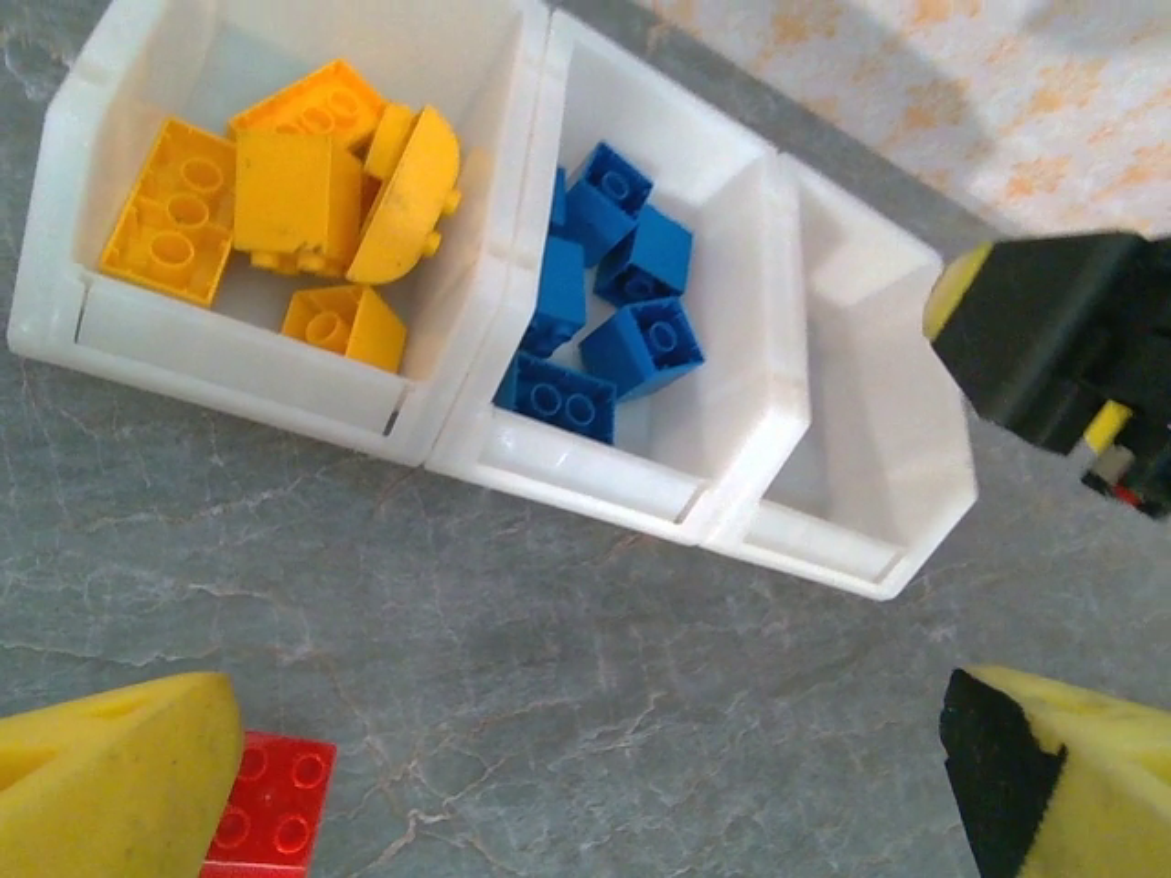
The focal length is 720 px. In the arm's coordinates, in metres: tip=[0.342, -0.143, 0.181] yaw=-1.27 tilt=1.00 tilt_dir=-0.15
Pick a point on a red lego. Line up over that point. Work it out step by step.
Red lego: at (266, 833)
Where the gripper would land: (306, 731)
Error right in the image ≈ -0.008 m
Error up in the image ≈ -0.026 m
Image right, in the arm's axes = (cos(yaw), sin(yaw)) = (cos(-1.27), sin(-1.27)) = (0.296, -0.955)
Image up, in the arm's axes = (-sin(yaw), cos(yaw)) = (0.955, 0.296)
Move = error right × image right + error up × image up = -0.008 × (0.296, -0.955) + (-0.026) × (0.955, 0.296) = (-0.027, 0.000) m
New position = tip + move = (0.342, -0.143) + (-0.027, 0.000) = (0.315, -0.143) m
Distance to move = √((-0.027)² + 0.000²) = 0.027 m
Already lined up (within 0.02 m)? 0.027 ≥ 0.02, so no
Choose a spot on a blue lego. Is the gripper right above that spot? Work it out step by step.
Blue lego: at (648, 266)
Where the gripper would land: (306, 731)
Error right in the image ≈ 0.117 m
Error up in the image ≈ 0.196 m
Image right, in the arm's axes = (cos(yaw), sin(yaw)) = (cos(-1.27), sin(-1.27)) = (0.296, -0.955)
Image up, in the arm's axes = (-sin(yaw), cos(yaw)) = (0.955, 0.296)
Move = error right × image right + error up × image up = 0.117 × (0.296, -0.955) + 0.196 × (0.955, 0.296) = (0.222, -0.054) m
New position = tip + move = (0.342, -0.143) + (0.222, -0.054) = (0.564, -0.197) m
Distance to move = √(0.222² + (-0.054)²) = 0.228 m
Lined up (within 0.02 m)? 0.228 ≥ 0.02, so no
